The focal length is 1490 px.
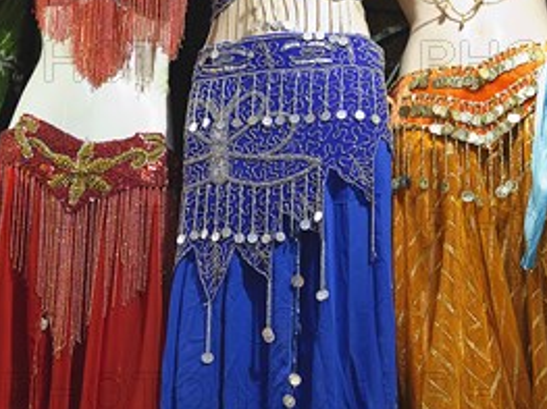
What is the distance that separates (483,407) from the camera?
2.36 m

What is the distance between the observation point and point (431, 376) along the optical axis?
2.41 meters

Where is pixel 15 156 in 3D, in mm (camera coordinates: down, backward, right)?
(-85, -2631, -457)

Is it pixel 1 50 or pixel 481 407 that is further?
pixel 1 50

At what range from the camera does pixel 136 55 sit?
273 centimetres

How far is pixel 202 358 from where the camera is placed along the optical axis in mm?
2448

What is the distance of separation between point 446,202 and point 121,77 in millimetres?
644

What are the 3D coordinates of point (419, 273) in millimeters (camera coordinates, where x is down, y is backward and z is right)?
(115, -2497, 243)

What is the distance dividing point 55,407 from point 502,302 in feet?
2.52

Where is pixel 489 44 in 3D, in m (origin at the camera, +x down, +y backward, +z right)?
(-0.28, -2.64, 0.38)

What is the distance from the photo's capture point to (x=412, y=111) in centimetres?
259

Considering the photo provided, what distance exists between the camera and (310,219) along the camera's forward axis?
2.48m

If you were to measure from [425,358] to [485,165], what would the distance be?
0.34m

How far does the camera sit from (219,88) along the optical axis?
8.57 feet

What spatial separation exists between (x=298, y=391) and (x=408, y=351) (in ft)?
0.64

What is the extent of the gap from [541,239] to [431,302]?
21cm

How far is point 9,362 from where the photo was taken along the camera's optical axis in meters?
2.53

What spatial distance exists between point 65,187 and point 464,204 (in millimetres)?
693

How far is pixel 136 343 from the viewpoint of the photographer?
2.53m
